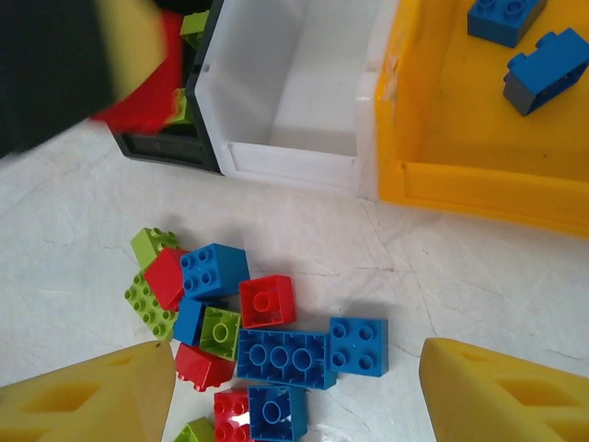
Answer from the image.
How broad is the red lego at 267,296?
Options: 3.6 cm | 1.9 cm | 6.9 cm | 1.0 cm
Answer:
3.6 cm
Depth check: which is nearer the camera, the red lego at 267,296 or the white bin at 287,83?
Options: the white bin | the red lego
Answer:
the red lego
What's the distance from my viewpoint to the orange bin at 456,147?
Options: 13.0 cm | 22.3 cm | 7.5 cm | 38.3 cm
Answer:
22.3 cm
